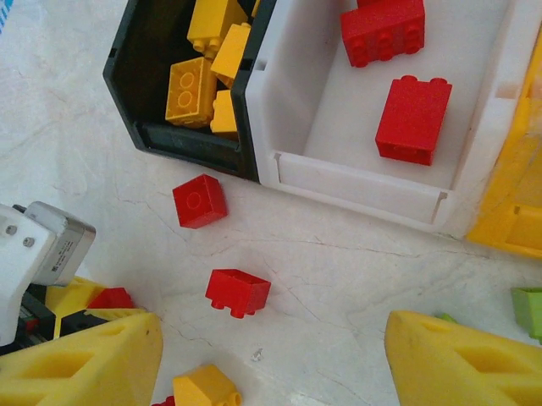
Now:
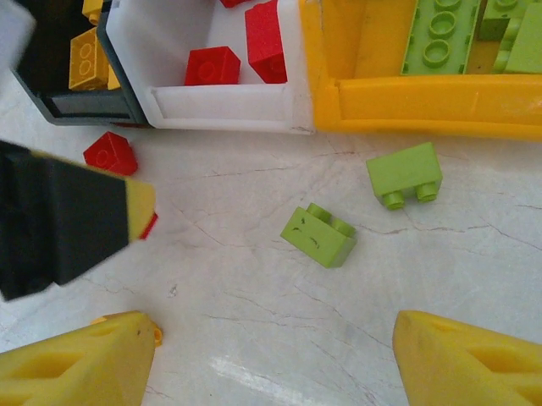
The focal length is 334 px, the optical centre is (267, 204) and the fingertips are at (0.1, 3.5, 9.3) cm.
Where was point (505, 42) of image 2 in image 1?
out of view
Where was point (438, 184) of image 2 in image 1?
out of view
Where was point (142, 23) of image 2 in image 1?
[282, 88]
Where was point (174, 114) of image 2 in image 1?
[292, 182]
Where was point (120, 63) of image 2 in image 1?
[248, 123]
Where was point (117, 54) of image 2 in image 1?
[248, 114]
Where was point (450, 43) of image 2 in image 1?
out of view
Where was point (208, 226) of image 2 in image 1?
[305, 296]
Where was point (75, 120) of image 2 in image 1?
[167, 153]
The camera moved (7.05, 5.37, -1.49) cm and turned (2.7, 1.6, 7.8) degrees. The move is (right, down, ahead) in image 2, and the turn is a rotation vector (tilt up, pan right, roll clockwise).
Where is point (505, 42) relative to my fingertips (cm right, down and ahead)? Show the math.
In image 1: out of view, so can't triangulate
Depth by eye ≈ 15.0 cm
Right of the camera ≈ 10.8 cm
Down from the camera ≈ -7.4 cm
From the fingertips = (right, down, depth) - fingertips = (10.8, -7.4, 15.0) - (0.1, 3.5, 9.3) = (10.7, -10.9, 5.7) cm
Between the fingers? no
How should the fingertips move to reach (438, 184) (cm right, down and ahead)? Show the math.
In image 1: out of view, so can't triangulate
Depth by eye ≈ 16.0 cm
Right of the camera = (x - centre x) · depth / focal length = (438 - 267) · 16.0 / 334 = 8.2 cm
Down from the camera = (y - centre y) · depth / focal length = (184 - 204) · 16.0 / 334 = -1.0 cm
From the fingertips = (right, down, depth) - fingertips = (8.2, -1.0, 16.0) - (0.1, 3.5, 9.3) = (8.1, -4.5, 6.7) cm
Between the fingers? no
